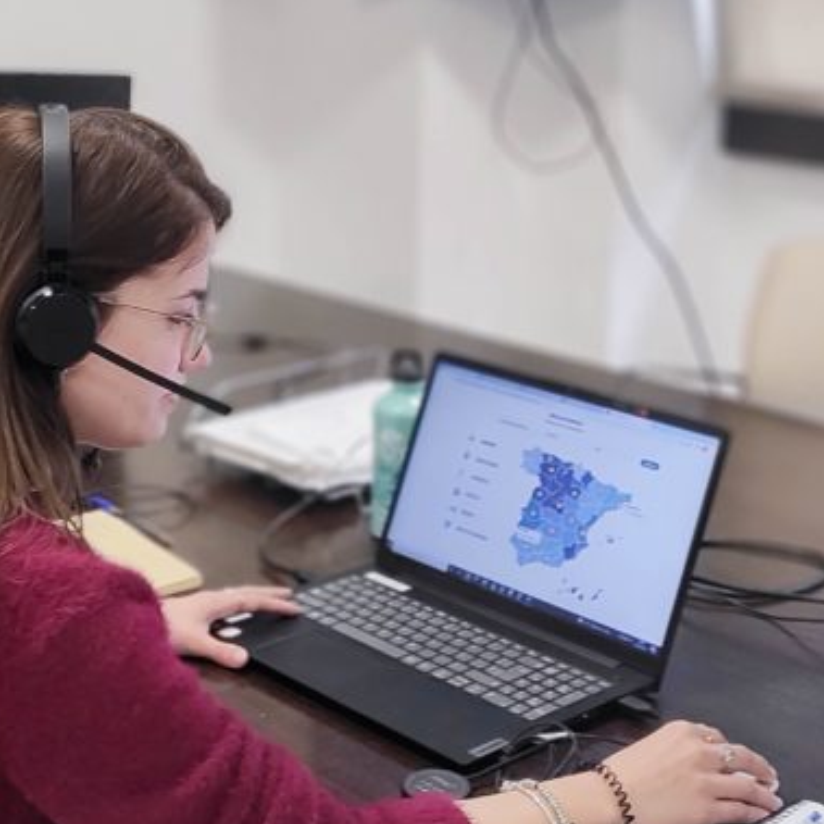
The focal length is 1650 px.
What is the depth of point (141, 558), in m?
1.673
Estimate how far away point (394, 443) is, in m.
1.729
